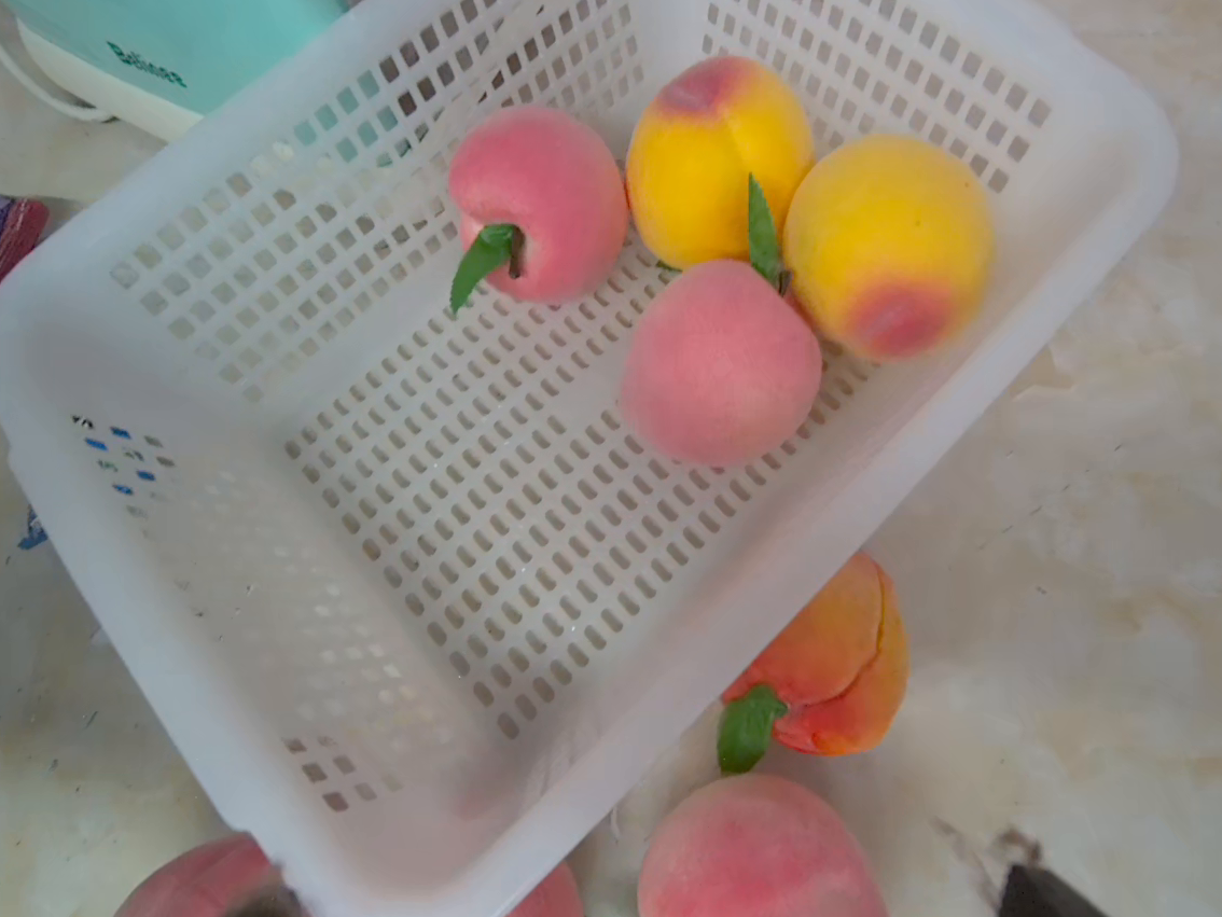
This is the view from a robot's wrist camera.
**Question:** Wider than 5.3 in? I mean the large yellow peach @ (720, 133). (yes/no)
**Answer:** no

**Question:** Width of the pink peach @ (726, 361) please.
**Answer:** Around 2.9 in, I'd say.

